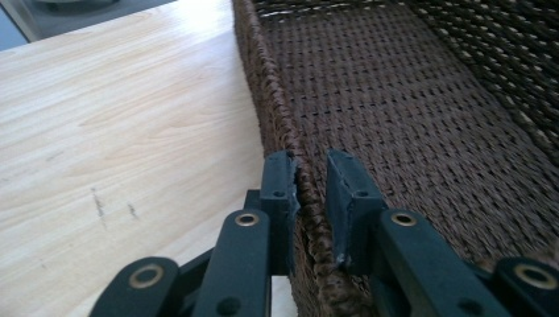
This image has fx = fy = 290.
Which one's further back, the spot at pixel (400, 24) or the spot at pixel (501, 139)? the spot at pixel (400, 24)
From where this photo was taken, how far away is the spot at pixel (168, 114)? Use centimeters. 28.3 centimeters
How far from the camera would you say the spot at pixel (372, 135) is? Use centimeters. 24.8 centimeters
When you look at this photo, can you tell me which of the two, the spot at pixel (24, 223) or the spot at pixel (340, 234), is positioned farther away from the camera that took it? the spot at pixel (24, 223)
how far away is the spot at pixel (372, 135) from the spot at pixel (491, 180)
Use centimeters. 9.6 centimeters
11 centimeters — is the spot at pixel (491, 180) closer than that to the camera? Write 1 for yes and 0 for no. 0
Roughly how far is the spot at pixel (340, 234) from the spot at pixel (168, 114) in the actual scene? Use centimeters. 24.7 centimeters
